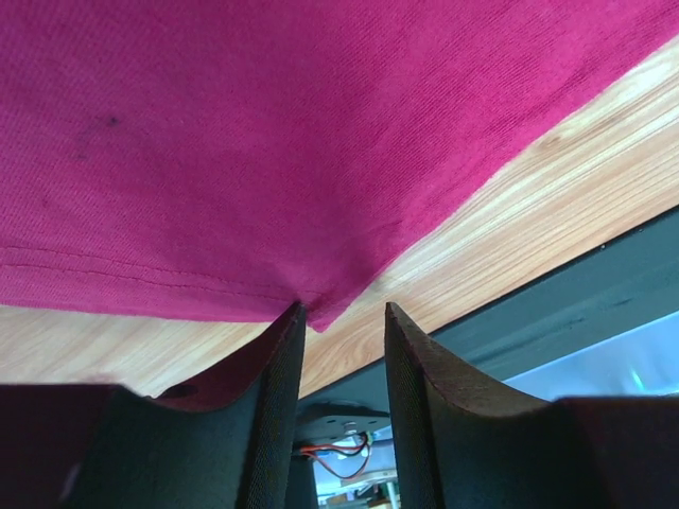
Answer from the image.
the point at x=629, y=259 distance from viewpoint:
17 centimetres.
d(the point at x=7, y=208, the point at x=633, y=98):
14 centimetres.
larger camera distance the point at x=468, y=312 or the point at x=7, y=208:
The point at x=468, y=312.
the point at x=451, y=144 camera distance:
9 centimetres.
